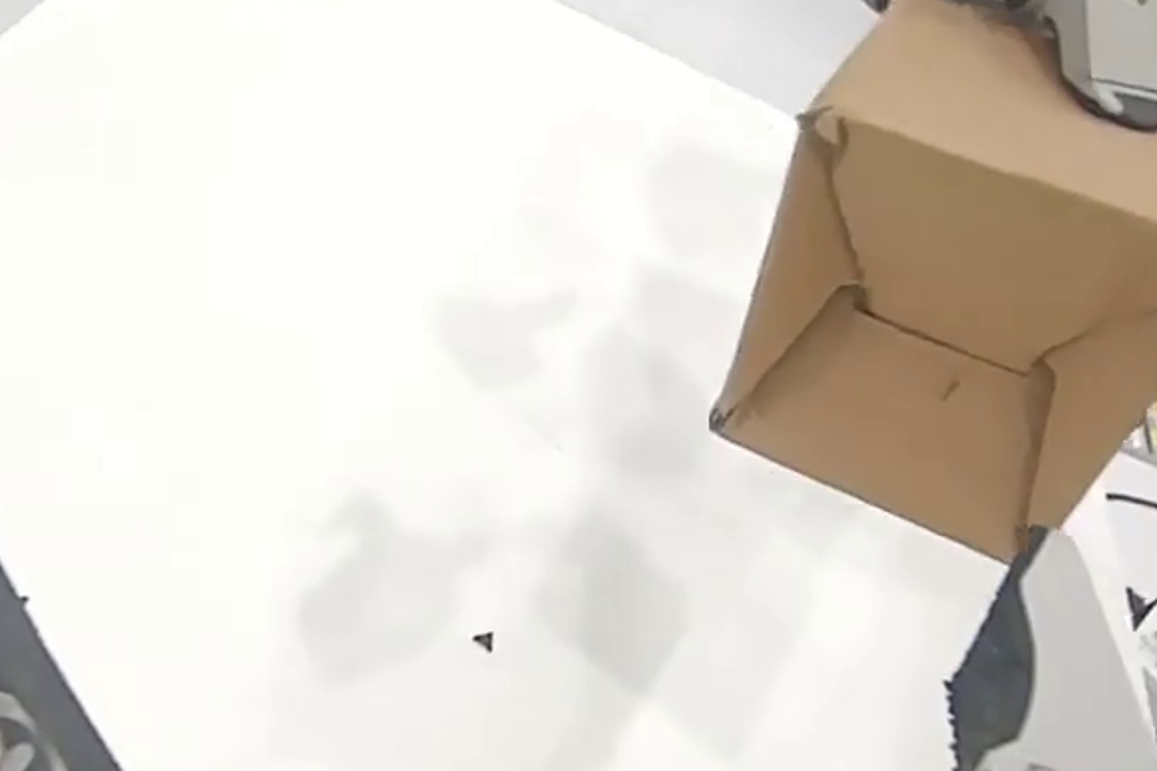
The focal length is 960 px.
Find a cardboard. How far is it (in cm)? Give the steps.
Location: (984, 277)
Edge pixels: (926, 526), (1063, 85)
Size in the image = √((1063 − 926)² + (526 − 85)²) = 462 px
Physical size ≈ 9.2 cm
Depth = focal length × physical size ÷ size in the image = 960 × 9.2 ÷ 462 = 19.1 cm
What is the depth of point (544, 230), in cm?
46.9
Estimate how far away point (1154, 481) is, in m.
1.59
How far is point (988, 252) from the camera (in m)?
0.17
